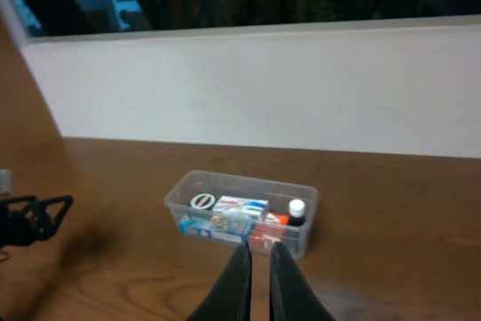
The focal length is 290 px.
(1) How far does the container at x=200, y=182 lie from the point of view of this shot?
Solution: 71 centimetres.
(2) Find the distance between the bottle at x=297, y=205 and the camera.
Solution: 56 centimetres.
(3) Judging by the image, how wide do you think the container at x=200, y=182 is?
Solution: 15 centimetres.
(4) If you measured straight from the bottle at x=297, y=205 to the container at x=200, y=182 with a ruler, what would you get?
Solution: 27 centimetres.
